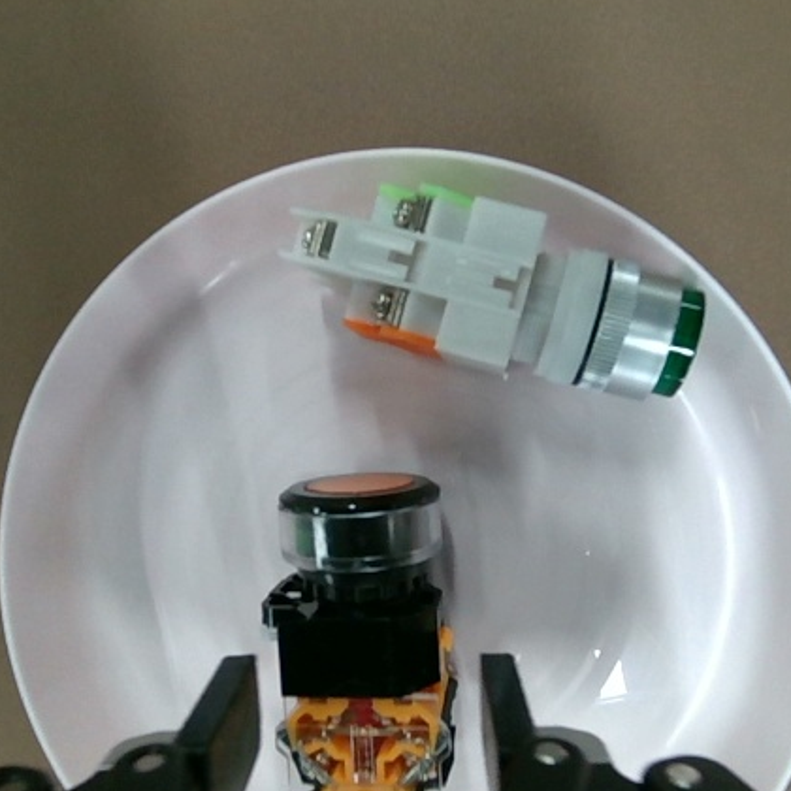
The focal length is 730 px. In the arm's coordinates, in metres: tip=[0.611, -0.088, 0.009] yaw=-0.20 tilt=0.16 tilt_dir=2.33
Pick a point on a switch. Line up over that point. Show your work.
Switch: at (358, 592)
Going straight down, the gripper lands at: (366, 690)
Error right in the picture ≈ 0.002 m
Error up in the picture ≈ 0.026 m
Picture right, in the arm's axes = (cos(yaw), sin(yaw)) = (cos(-0.20), sin(-0.20)) = (0.980, -0.199)
Picture up, in the arm's axes = (-sin(yaw), cos(yaw)) = (0.199, 0.980)
Move = error right × picture right + error up × picture up = 0.002 × (0.980, -0.199) + 0.026 × (0.199, 0.980) = (0.007, 0.025) m
Target = tip + move = (0.611, -0.088) + (0.007, 0.025) = (0.618, -0.063) m
Length of the move = √(0.007² + 0.025²) = 0.026 m
Lined up before moving (within 0.02 m)? 0.026 ≥ 0.02, so no
